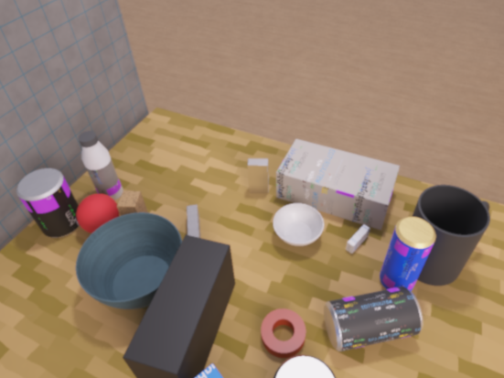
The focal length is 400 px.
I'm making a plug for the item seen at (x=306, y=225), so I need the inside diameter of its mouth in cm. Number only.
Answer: 8
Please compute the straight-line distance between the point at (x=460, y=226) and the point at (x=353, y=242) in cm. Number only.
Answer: 17
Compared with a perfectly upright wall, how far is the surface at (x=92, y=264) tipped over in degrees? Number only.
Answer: 20
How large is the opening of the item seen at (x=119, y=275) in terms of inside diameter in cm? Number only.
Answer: 15
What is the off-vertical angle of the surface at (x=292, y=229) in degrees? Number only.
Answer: 89
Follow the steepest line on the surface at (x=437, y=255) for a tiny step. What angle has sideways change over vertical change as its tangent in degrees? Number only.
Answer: 0
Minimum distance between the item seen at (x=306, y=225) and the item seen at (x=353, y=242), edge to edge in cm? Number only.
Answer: 5
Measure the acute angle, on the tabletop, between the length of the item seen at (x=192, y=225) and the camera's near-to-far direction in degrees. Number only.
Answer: 6
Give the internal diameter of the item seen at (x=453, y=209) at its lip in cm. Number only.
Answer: 9
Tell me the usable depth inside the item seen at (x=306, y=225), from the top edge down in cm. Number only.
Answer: 3
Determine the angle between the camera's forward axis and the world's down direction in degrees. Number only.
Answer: 43
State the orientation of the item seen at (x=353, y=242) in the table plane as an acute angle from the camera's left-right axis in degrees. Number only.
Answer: 46
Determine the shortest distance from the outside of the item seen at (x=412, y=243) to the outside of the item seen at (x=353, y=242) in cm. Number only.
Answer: 5
